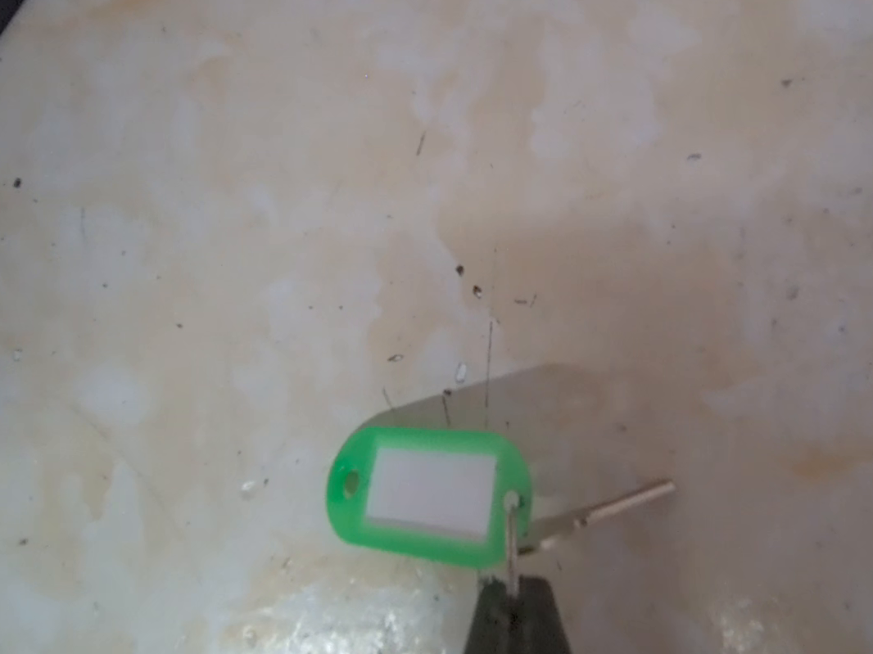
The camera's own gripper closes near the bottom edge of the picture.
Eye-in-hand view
Where does the small metal key located at (621, 506) sit laterally compared with the fingertips, in mm? A rough figure will do. Use signs: + is right.

23

Which horizontal and vertical shift centers the end effector on the keys located at (430, 498), in mm? A rough figure will do. Count right and down as positive.

-14, -15

Give the up/down error between the gripper's forward axis and the small metal key located at (621, 506), measured in the wrist camera view. (Unit: mm) A rough figure will do. Positive means down.

-3

